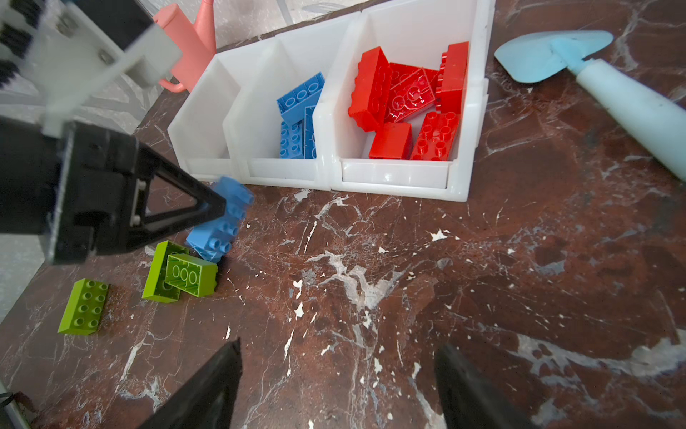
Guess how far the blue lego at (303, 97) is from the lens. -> Its depth is about 27.4 centimetres.
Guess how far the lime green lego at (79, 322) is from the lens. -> Its depth is about 31.4 centimetres.
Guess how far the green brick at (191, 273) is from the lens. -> Its depth is about 26.9 centimetres.
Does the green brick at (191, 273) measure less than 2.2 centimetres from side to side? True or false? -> false
